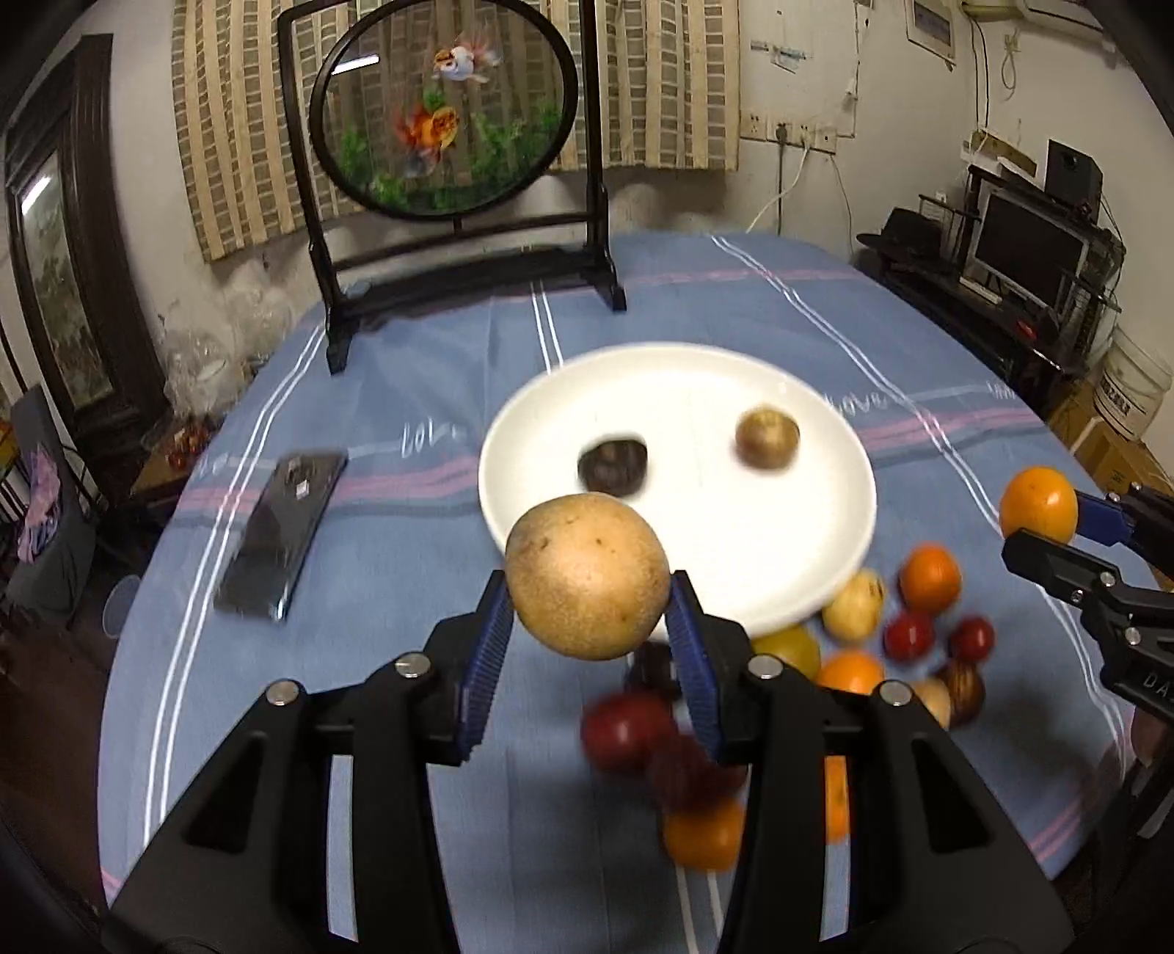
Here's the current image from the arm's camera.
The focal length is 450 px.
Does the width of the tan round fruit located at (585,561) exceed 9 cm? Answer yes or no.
no
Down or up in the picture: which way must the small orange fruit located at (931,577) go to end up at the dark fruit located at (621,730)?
down
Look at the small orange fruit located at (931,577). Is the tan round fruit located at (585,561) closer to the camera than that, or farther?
closer
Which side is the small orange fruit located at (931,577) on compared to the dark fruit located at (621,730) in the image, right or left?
right
